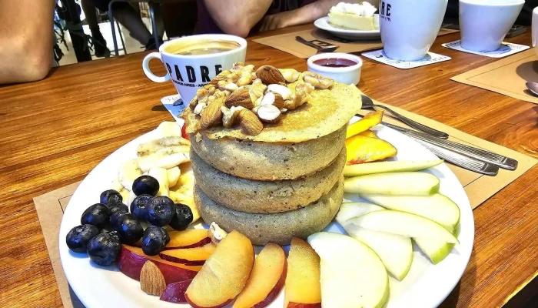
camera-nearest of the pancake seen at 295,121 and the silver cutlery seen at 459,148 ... The pancake
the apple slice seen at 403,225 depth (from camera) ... 33.0 cm
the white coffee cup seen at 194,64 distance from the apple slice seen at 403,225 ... 25.2 cm
